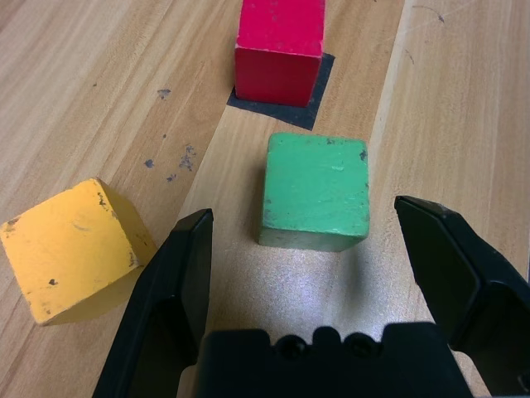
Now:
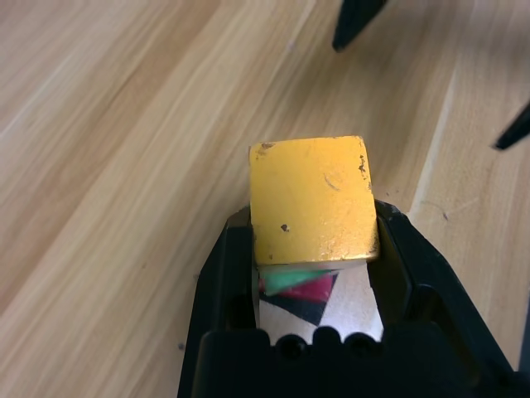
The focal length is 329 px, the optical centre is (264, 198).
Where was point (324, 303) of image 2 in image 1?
[316, 108]
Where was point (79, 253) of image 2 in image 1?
[13, 78]
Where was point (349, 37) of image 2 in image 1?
out of view
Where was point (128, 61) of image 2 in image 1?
out of view
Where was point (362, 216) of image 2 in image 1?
moved
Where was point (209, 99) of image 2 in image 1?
out of view
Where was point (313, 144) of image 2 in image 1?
moved
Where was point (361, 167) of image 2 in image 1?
moved
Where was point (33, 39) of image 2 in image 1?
out of view
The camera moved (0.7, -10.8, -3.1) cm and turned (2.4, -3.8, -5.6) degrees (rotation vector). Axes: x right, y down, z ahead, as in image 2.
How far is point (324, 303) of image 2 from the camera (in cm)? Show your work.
Match in image 1: (316, 108)
Lens distortion: small
Corrected for the turn = (316, 108) rotated by (-2.4, 3.8, 5.6) degrees = (346, 128)
Shift in y = 128 - 303 = -175 px
Pixels from centre = 128 - 198 = -70 px
Depth = (focal length * move down - pixels from centre * move ahead) / shift = (329 * (-10.8) - (-70) * (-3.1)) / (-175) = (-3553.2 - 217) / (-175) = -3770.2 / (-175) = 21.5 cm
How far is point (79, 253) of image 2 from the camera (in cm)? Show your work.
Match in image 1: (13, 78)
Lens distortion: small
Corrected for the turn = (13, 78) rotated by (-2.4, 3.8, 5.6) degrees = (61, 77)
Shift in y = 77 - 253 = -176 px
Pixels from centre = 77 - 198 = -121 px
Depth = (focal length * move down - pixels from centre * move ahead) / shift = (329 * (-10.8) - (-121) * (-3.1)) / (-176) = (-3553.2 - 375.1) / (-176) = -3928.3 / (-176) = 22.3 cm
